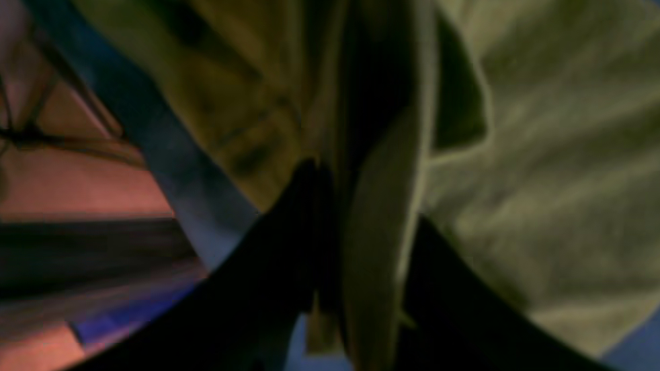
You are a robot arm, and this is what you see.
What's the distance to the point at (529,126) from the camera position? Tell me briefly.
0.15 metres, roughly.
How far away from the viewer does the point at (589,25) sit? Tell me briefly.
I'd estimate 0.14 metres.
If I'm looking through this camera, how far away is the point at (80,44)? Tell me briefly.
0.21 metres.
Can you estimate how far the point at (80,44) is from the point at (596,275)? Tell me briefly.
Somewhere around 0.28 metres.
